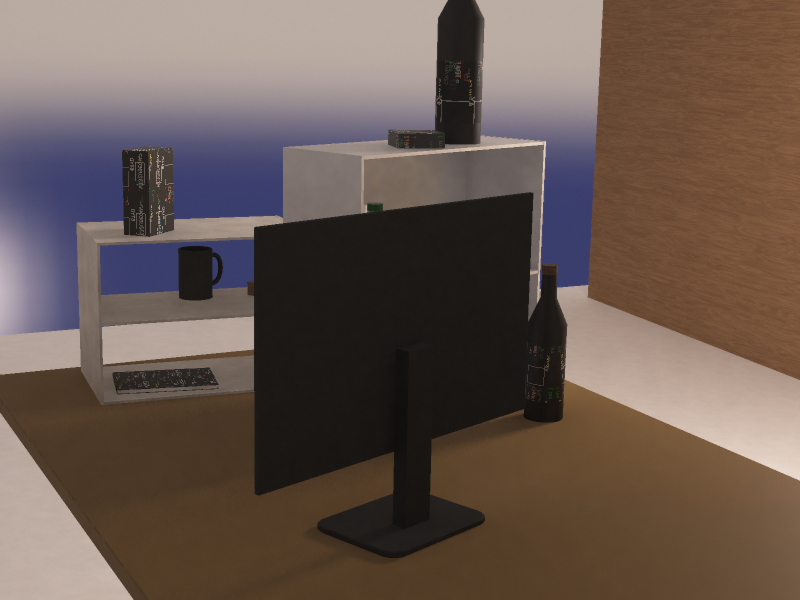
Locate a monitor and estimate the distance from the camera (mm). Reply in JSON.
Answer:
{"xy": [388, 352], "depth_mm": 1855}

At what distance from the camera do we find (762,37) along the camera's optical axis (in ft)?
20.508

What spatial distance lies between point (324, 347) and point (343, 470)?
1.568 feet

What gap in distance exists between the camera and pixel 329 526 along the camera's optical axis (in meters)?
1.906

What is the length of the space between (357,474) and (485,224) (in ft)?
1.615

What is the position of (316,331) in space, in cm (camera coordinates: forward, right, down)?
(174.0, -11.3, 4.3)

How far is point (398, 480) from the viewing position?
74.72 inches

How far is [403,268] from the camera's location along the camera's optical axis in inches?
72.85

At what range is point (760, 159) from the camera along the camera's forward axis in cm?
631.8

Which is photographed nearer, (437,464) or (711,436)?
(437,464)

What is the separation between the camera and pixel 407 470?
188.6cm

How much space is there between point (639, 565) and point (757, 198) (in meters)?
4.841

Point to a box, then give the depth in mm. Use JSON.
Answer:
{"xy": [148, 190], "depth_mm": 2521}

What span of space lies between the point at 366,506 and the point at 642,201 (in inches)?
220.22

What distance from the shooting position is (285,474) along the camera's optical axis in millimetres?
1738

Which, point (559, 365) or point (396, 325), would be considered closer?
point (396, 325)

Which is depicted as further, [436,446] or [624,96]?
[624,96]

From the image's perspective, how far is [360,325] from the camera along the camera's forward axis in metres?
1.802

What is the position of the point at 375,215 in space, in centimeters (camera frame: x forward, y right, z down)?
(179.0, -3.4, -11.7)
